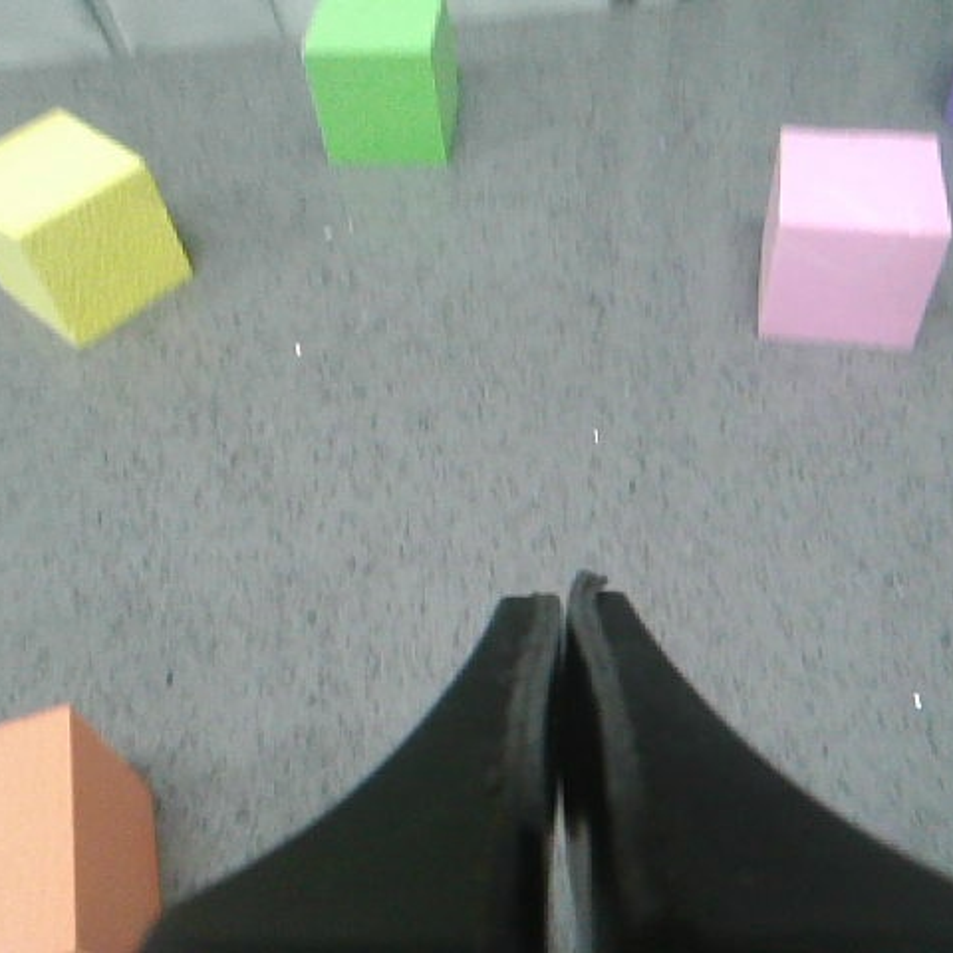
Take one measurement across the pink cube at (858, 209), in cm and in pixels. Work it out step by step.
True size: about 8.4 cm
Endpoints: (847, 342), (866, 132)
Apparent size = sqrt((866 - 847)^2 + (342 - 132)^2) = 211 px
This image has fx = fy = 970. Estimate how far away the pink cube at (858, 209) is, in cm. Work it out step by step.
Distance = focal length * true size / apparent size = 970 * 8.4 / 211 = 38.6 cm
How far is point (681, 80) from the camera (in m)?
0.54
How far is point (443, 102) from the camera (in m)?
0.48
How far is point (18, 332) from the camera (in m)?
0.43
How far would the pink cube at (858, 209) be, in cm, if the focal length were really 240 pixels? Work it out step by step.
Distance = focal length * true size / apparent size = 240 * 8.4 / 211 = 9.6 cm
